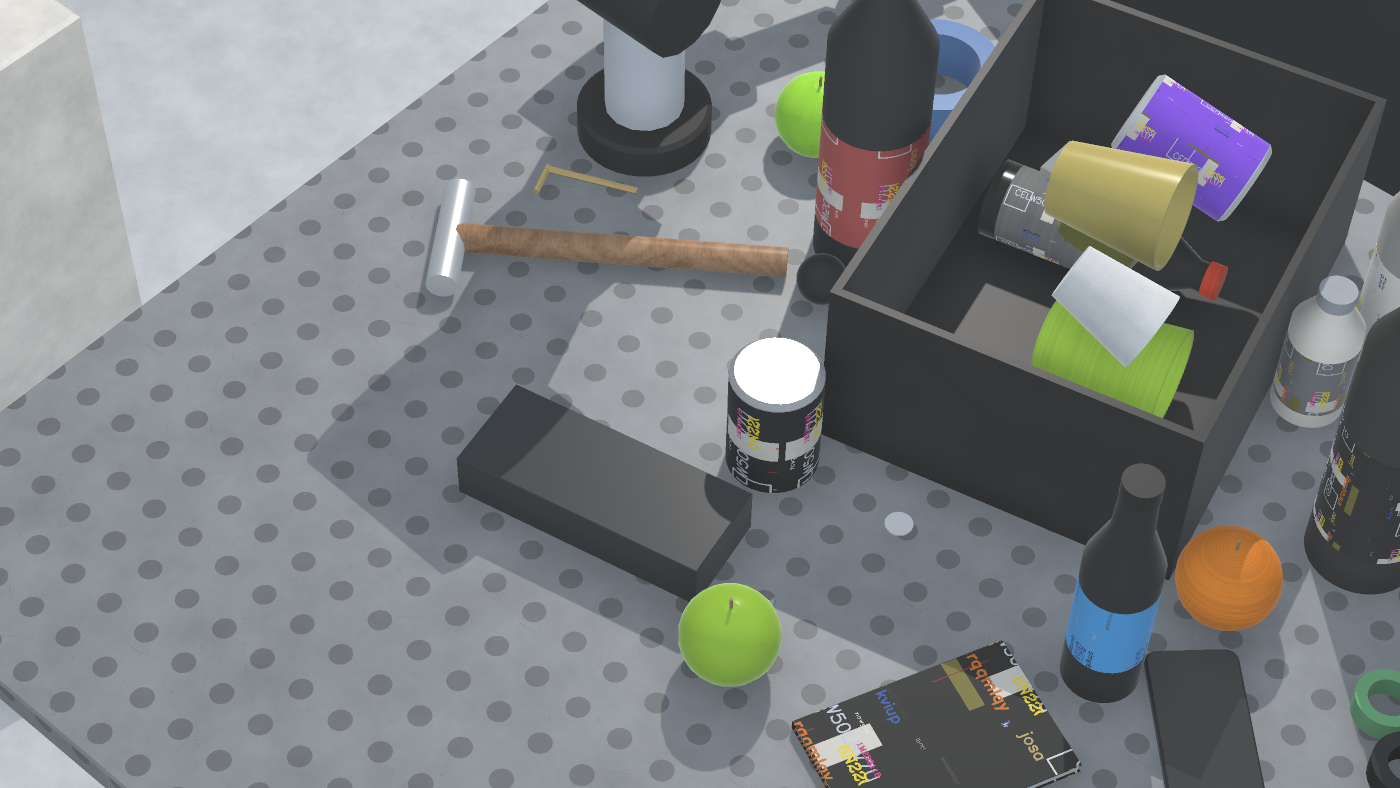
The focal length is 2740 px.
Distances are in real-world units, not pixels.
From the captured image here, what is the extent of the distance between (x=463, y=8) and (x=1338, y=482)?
1.948 meters

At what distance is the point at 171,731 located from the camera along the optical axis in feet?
6.552

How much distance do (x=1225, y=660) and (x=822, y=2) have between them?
0.775 metres

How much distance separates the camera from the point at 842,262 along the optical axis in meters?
2.276

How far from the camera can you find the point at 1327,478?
2.048 metres

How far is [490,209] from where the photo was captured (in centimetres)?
233.2

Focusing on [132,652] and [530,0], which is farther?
[530,0]

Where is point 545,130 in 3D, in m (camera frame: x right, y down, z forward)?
(-0.135, -0.230, 2.393)

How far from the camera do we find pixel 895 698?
6.608 ft

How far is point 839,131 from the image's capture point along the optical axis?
85.39 inches

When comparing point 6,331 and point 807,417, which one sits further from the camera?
point 6,331

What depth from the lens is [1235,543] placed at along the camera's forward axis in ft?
6.659

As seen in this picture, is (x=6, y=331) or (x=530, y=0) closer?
(x=6, y=331)

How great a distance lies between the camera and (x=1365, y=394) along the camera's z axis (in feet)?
6.401

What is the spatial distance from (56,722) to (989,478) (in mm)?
725

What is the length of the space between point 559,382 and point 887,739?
423 millimetres

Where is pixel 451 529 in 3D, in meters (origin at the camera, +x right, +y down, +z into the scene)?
(-0.192, 0.105, 2.117)
